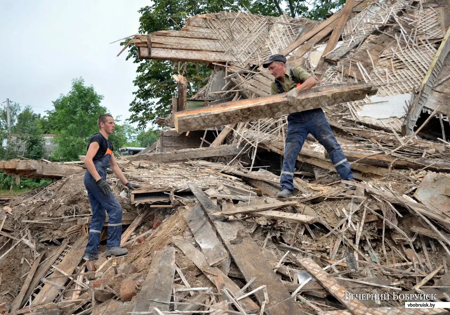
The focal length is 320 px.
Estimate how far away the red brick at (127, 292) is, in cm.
264.7
